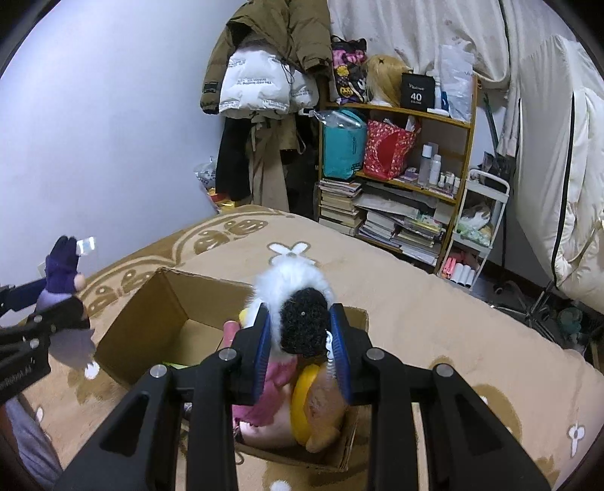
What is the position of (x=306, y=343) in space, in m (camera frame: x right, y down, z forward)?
(0.002, 0.041, 0.098)

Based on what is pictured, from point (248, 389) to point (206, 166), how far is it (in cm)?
131.8

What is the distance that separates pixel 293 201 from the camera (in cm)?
128.8

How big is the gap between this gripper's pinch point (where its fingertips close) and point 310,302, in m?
0.028

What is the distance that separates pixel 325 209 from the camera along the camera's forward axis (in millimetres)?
1182

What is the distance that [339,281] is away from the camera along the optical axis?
0.400 m

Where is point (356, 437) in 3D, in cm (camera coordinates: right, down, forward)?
(6.1, 20.5, 19.0)

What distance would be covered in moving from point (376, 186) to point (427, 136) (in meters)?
0.367

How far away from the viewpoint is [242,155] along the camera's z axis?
1061 mm

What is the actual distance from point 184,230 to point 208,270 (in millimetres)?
224

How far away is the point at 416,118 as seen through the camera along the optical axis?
77.2cm

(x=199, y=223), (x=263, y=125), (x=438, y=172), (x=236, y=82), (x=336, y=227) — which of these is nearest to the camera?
(x=199, y=223)

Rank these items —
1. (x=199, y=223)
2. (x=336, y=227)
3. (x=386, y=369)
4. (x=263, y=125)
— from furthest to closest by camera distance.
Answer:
(x=336, y=227), (x=263, y=125), (x=199, y=223), (x=386, y=369)

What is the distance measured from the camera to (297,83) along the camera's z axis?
31.04 inches

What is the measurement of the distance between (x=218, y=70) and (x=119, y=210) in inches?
32.95

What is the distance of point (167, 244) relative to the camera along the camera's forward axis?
19.96 inches

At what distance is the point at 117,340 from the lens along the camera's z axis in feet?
0.588

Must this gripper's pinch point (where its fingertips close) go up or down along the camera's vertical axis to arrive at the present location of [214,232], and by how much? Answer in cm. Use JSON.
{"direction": "up", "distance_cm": 8.0}

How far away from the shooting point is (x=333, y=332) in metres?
0.098

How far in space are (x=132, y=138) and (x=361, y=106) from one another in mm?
1101

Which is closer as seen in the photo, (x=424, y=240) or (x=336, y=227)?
(x=424, y=240)

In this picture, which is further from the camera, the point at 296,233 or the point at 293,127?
the point at 293,127

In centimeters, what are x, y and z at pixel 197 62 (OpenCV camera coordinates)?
(-56.1, -101.7, 85.7)

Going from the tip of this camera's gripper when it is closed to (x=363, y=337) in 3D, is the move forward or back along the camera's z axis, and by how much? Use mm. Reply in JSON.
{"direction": "back", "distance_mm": 40}

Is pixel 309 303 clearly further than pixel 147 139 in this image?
No

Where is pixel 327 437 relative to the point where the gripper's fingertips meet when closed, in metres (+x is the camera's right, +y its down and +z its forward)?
(0.018, 0.100, 0.000)

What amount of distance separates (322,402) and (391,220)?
40.87 inches
